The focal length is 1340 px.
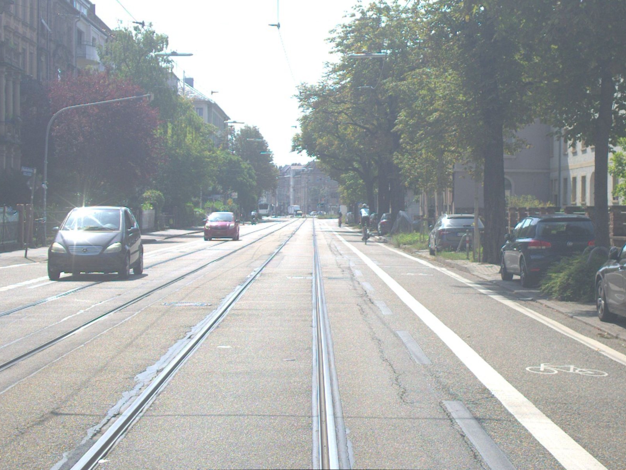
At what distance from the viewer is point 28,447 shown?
8613 millimetres

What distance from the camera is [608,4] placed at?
21771 millimetres

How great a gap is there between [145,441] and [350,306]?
12294mm

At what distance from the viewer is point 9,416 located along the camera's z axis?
32.3 ft

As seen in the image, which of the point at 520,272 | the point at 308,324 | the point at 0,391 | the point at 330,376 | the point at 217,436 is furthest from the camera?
the point at 520,272

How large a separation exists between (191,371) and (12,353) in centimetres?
246

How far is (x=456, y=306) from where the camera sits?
71.4 ft

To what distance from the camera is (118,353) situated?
1411 centimetres

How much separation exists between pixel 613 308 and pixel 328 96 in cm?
5870

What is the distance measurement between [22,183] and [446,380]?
5208 centimetres

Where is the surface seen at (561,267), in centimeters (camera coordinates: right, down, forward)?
(496, 64, 2675)

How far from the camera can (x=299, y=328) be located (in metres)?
17.2

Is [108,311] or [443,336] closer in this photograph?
[443,336]

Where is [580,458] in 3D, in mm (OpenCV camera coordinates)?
(1728, 1429, 8652)

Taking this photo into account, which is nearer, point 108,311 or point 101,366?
point 101,366

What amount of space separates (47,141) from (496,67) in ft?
129

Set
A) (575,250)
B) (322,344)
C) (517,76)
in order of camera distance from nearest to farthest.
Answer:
(322,344), (575,250), (517,76)

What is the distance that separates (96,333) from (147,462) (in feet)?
26.6

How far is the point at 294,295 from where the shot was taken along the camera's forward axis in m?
23.4

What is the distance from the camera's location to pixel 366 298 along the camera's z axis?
2321 cm

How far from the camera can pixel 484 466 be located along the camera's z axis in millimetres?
8326

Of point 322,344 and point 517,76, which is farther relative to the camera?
point 517,76

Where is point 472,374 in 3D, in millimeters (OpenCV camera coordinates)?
(1561, 1349, 13084)
